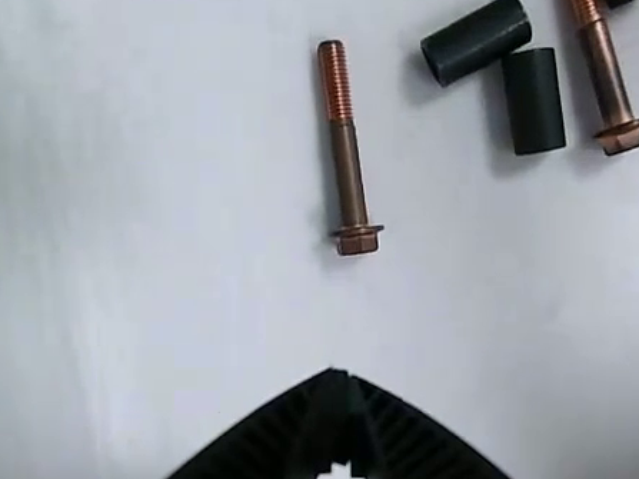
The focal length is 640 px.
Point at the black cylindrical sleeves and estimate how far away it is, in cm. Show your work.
Pixel: (535, 97)
Edges: (526, 50), (541, 152)
Size in pixels = sqrt((541 - 526)^2 + (152 - 50)^2) = 103 px
True size ≈ 3.4 cm
Depth = focal length * true size / size in pixels = 640 * 3.4 / 103 = 21.1 cm
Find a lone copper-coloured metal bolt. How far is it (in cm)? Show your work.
Pixel: (348, 140)
Edges: (340, 42), (360, 254)
Size in pixels = sqrt((360 - 340)^2 + (254 - 42)^2) = 213 px
True size ≈ 7.3 cm
Depth = focal length * true size / size in pixels = 640 * 7.3 / 213 = 21.9 cm
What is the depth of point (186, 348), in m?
0.246
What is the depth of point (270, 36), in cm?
22.6
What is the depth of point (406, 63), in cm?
22.8
